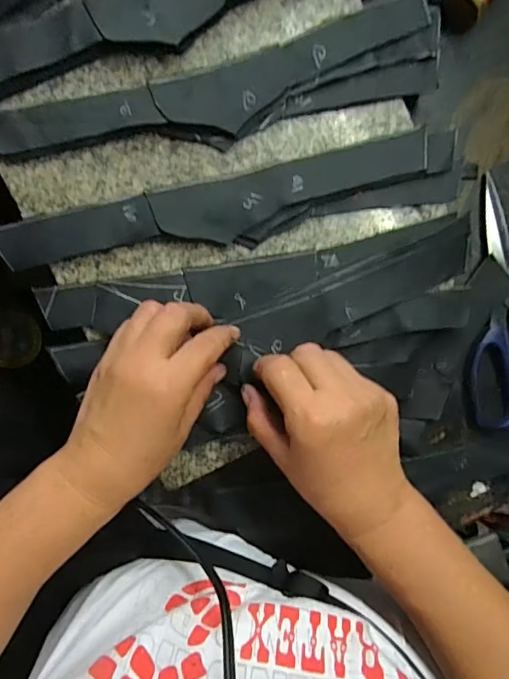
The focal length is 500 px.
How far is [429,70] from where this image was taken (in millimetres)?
378

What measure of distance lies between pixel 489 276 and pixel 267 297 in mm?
173

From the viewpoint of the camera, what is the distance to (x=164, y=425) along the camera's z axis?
289 mm

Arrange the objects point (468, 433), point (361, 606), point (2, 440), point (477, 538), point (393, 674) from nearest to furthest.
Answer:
point (393, 674)
point (361, 606)
point (468, 433)
point (2, 440)
point (477, 538)

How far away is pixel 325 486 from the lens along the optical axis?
0.977ft

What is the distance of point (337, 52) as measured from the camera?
0.36 metres

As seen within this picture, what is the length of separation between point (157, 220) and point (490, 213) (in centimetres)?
24.9

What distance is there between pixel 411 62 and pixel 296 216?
0.437ft

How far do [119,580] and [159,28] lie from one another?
36.8 cm

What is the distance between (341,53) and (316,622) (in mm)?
363

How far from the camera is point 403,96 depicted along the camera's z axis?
37.5 centimetres

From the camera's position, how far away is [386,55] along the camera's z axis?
1.205ft

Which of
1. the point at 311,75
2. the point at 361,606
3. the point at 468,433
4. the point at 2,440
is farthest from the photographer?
the point at 2,440

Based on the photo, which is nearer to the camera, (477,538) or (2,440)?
(2,440)

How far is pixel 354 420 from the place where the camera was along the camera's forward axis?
29.2 centimetres

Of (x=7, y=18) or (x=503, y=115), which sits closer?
(x=7, y=18)

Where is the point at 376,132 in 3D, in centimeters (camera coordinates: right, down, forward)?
(8.5, -14.5, 37.3)

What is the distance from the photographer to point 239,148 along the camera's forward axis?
1.176 ft

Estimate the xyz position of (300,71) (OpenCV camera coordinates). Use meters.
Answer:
(0.030, -0.180, 0.356)

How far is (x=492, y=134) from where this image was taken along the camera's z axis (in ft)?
1.32

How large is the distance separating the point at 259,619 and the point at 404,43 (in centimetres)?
38.6

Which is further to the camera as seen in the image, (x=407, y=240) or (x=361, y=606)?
(x=407, y=240)

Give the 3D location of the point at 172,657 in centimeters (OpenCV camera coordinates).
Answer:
(-4.2, 16.2, 24.3)
